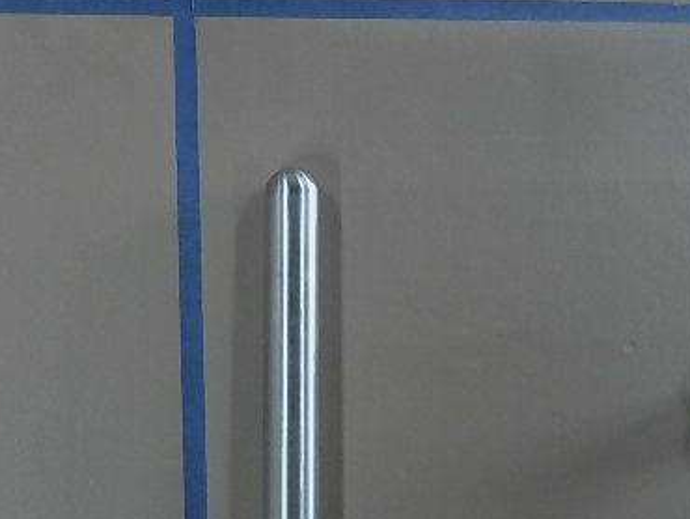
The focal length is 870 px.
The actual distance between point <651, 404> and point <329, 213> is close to 17.8 cm.
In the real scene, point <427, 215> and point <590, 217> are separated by 7.8 cm, point to point.
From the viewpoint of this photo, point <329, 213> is 38.8 cm away.
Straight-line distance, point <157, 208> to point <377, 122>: 10.5 cm.
